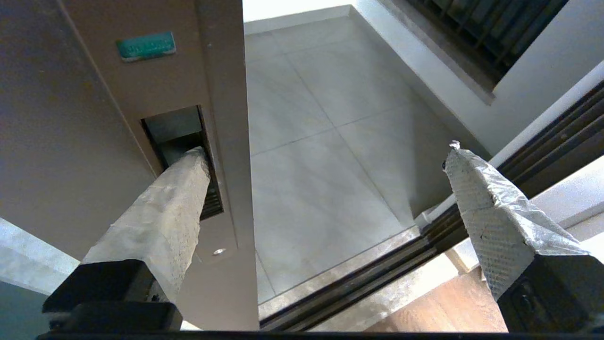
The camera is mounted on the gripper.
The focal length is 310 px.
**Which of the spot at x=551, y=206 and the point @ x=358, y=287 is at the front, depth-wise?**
The spot at x=551, y=206.

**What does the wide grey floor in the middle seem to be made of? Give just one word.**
Tile

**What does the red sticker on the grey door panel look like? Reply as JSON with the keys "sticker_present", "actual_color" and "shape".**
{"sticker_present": true, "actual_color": "green", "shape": "rectangular"}

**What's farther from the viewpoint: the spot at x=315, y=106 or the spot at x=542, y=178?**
The spot at x=315, y=106.

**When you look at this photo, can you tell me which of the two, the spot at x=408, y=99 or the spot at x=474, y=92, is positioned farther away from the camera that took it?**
The spot at x=408, y=99.

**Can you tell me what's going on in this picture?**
A gripper with two fingers wrapped in silvery tape is held near the recessed slot of a door-like panel, with a grey tiled floor and dark tracks beyond it.

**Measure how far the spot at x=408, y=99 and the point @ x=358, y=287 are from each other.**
Around 1.0 m.

